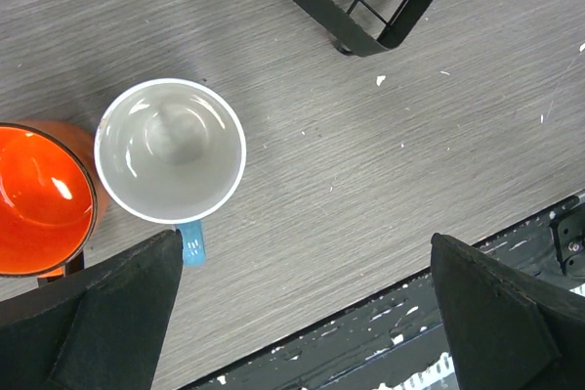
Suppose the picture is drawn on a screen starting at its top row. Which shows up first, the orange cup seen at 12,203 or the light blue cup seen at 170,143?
the light blue cup
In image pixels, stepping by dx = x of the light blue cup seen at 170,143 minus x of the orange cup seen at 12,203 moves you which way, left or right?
right
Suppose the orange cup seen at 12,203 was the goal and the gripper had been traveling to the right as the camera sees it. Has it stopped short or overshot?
overshot
